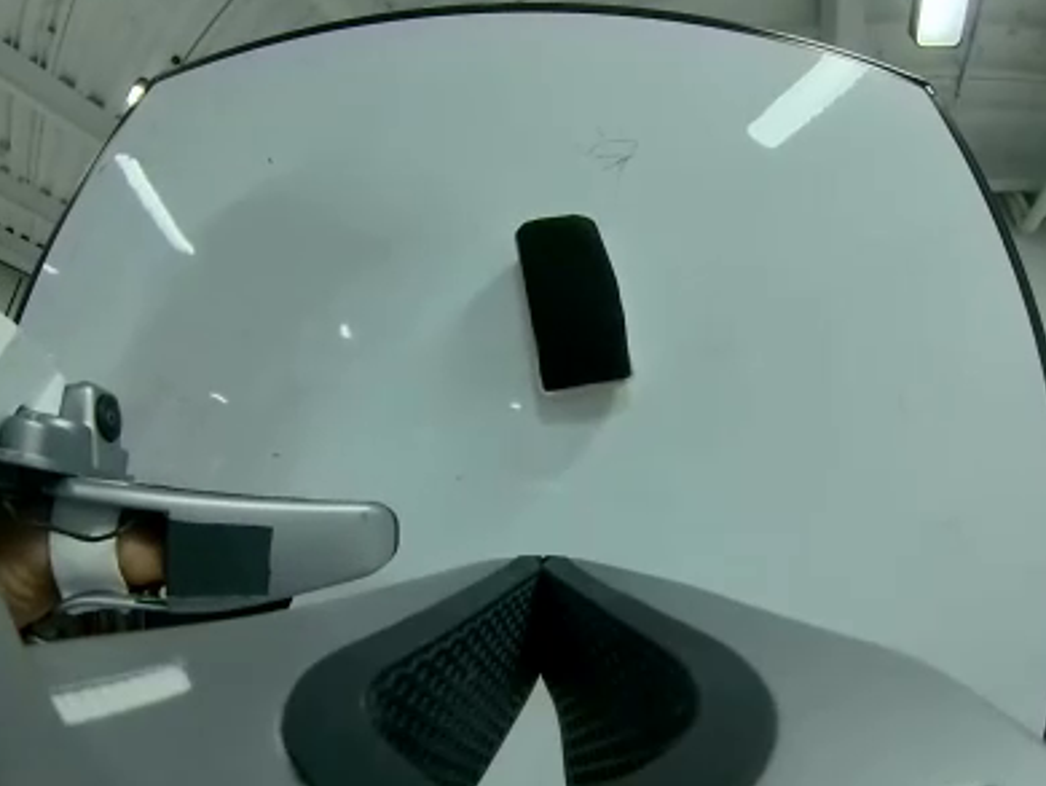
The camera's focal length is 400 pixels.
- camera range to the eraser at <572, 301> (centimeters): 23.7
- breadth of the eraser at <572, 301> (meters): 0.054
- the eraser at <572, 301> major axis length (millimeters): 108
